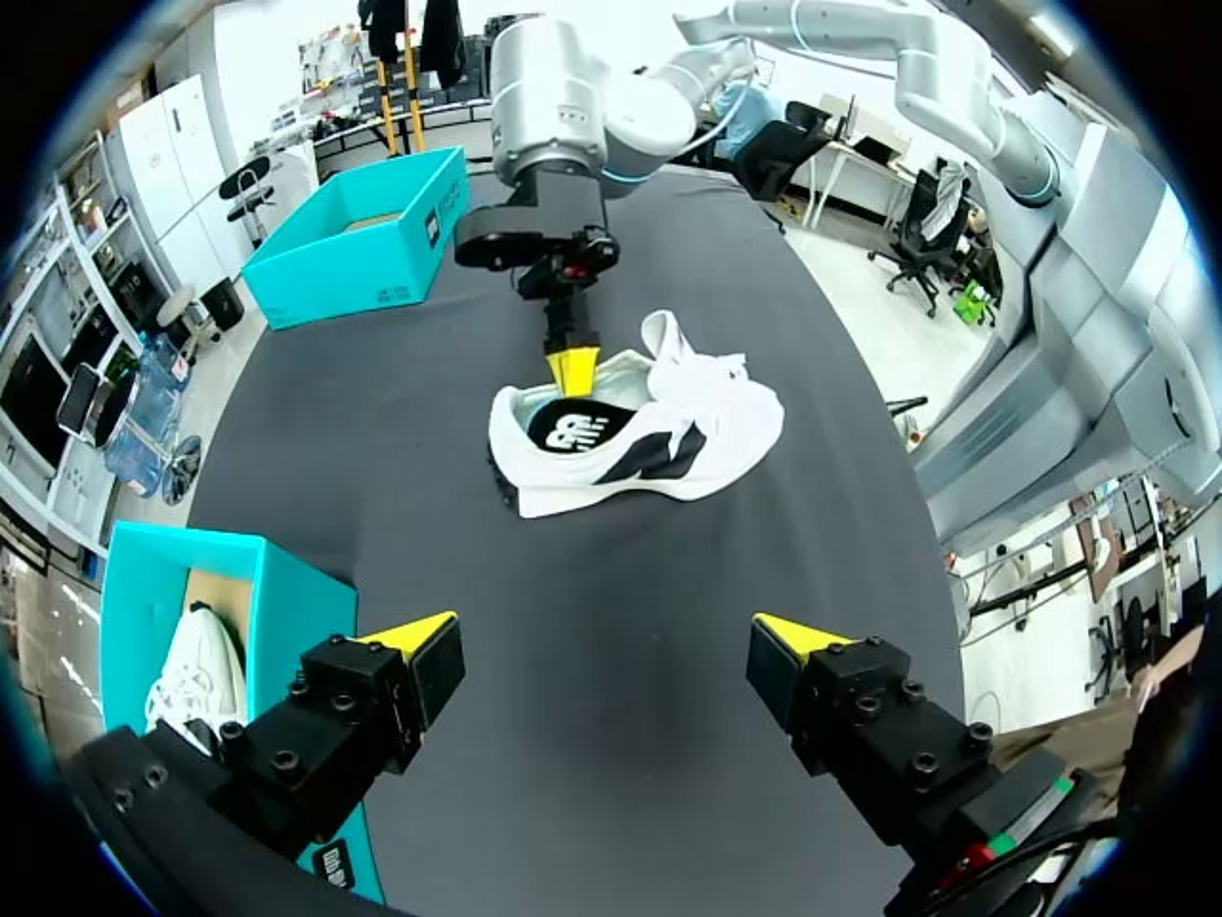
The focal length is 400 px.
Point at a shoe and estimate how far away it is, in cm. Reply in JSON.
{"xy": [676, 425], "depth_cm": 33.0}
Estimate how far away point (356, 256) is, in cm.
40.6
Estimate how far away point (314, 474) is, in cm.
36.2
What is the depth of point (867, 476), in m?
0.417
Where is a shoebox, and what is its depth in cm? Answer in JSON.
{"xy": [363, 247], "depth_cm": 39.7}
